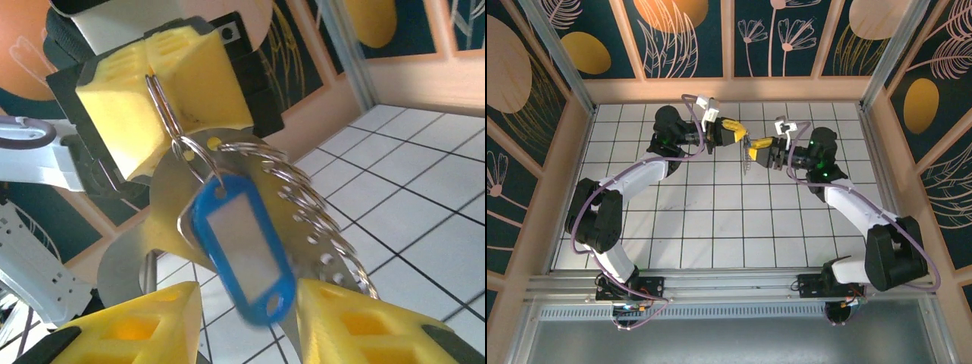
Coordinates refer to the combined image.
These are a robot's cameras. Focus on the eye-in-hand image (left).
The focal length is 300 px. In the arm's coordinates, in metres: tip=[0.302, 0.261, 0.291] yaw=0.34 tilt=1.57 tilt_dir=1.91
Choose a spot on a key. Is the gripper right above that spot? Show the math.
Key: pixel (242, 250)
Spot straight below the gripper: (249, 295)
Error right in the image ~ 0.006 m (measured parallel to the ground, though from here the point appears left of the landing spot)
Error up in the image ~ 0.003 m
Image right, in the arm's axes = (cos(yaw), sin(yaw)) = (cos(0.34), sin(0.34)) = (0.943, 0.333)
Image up, in the arm's axes = (-sin(yaw), cos(yaw)) = (-0.333, 0.943)
Move = error right * image right + error up * image up = 0.006 * (0.943, 0.333) + 0.003 * (-0.333, 0.943) = (0.005, 0.005) m
Goal = tip + move = (0.302, 0.261) + (0.005, 0.005) = (0.307, 0.266) m
Distance to move = sqrt(0.005**2 + 0.005**2) = 0.007 m
Lined up (within 0.02 m)? 0.007 < 0.02, so yes
